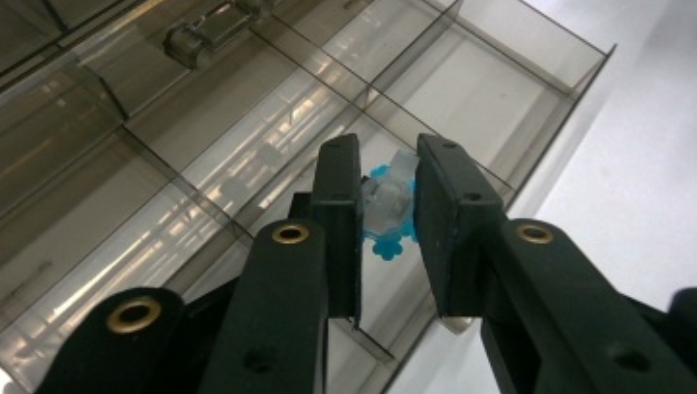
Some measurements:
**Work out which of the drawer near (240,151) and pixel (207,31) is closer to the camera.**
pixel (207,31)

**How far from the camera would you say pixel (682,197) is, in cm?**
around 17.7 centimetres

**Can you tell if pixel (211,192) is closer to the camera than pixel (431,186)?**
no

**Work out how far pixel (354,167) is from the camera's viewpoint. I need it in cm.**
around 9.8 centimetres

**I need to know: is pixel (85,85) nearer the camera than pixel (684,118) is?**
yes

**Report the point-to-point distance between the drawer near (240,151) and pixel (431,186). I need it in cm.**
around 9.6 centimetres

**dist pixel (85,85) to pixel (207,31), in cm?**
around 3.5 centimetres

